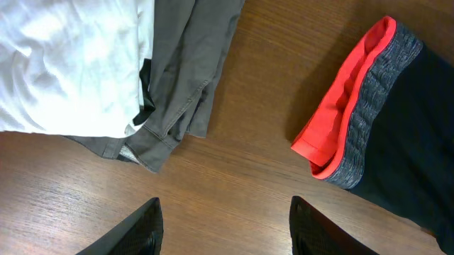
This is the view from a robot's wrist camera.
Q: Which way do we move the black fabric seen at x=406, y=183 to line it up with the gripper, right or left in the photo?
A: left
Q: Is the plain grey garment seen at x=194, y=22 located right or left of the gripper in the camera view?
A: left
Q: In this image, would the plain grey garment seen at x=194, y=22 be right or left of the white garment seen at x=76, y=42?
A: right
